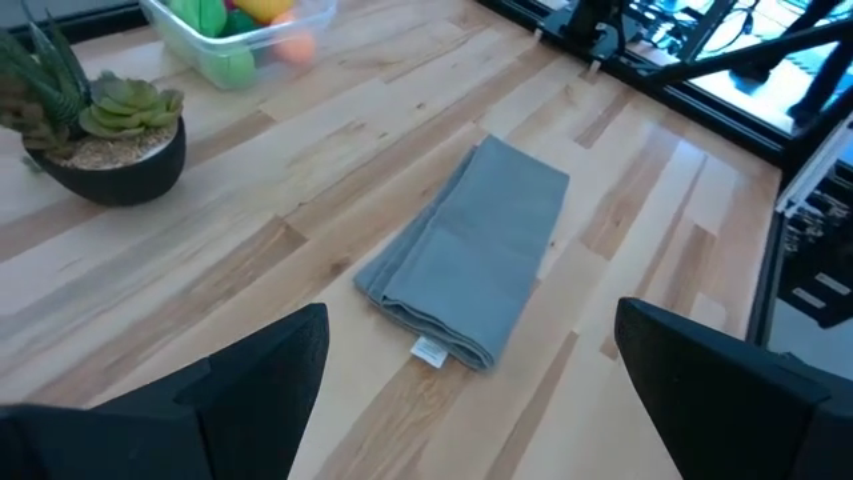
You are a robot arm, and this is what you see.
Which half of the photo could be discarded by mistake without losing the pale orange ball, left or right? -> right
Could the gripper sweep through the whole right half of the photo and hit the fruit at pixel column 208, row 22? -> no
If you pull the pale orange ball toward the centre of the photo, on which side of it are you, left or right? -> right
